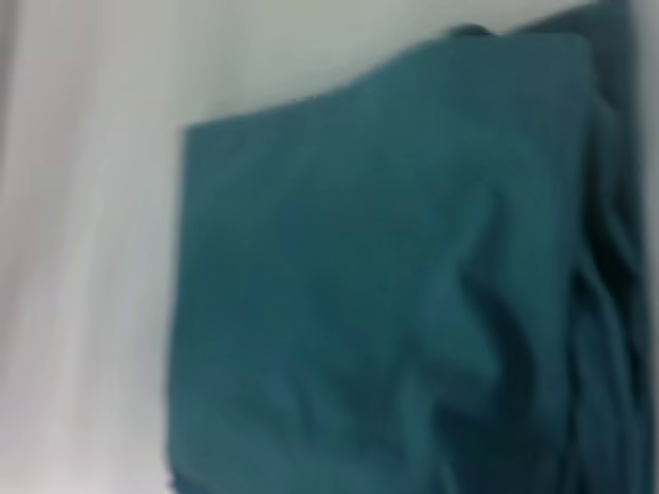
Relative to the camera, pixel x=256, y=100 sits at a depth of 34.7 cm.
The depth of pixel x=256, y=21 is 36.0 cm.
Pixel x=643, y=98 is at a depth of 20.7 cm.
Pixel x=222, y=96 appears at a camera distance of 36.9 cm.
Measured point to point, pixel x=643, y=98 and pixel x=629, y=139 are 1.4 cm apart.
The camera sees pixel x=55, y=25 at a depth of 56.0 cm.
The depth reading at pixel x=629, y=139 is 20.8 cm.
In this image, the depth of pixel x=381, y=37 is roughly 29.0 cm.
